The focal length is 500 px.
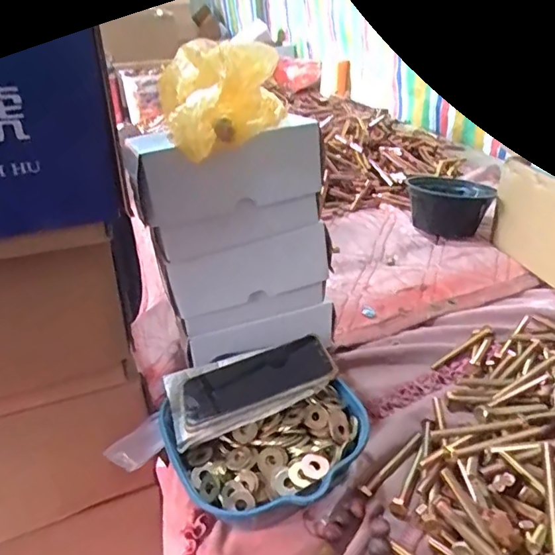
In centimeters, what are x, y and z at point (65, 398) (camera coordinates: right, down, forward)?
(-21.6, 12.3, 51.2)

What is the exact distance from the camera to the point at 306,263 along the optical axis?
0.56 metres

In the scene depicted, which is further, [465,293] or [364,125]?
[364,125]

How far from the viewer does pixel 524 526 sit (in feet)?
1.33

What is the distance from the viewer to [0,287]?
0.40m

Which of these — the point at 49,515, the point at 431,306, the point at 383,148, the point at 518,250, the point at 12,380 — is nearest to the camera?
the point at 12,380

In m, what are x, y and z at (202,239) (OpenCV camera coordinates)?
(-0.071, -0.037, 0.481)

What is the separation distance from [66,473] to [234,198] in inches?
14.32

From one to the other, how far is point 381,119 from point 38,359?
1045 millimetres

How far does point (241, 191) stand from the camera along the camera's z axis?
0.47m

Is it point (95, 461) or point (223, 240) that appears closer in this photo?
point (223, 240)

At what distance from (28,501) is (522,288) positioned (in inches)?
29.20

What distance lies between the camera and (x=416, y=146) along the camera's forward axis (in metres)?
1.26

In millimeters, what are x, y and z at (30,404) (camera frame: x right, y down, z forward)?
(-242, 124, 491)

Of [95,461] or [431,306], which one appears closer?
[95,461]

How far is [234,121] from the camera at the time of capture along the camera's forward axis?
0.46 m

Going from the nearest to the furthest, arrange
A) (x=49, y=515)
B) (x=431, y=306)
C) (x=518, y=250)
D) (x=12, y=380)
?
(x=12, y=380) < (x=49, y=515) < (x=431, y=306) < (x=518, y=250)

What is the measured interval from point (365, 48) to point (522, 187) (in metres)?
1.25

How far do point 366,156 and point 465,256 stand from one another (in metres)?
0.38

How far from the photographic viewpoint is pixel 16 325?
1.396 feet

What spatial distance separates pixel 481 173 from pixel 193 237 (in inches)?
36.16

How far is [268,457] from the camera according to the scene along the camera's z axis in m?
0.47

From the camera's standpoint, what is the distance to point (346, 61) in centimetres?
185.3
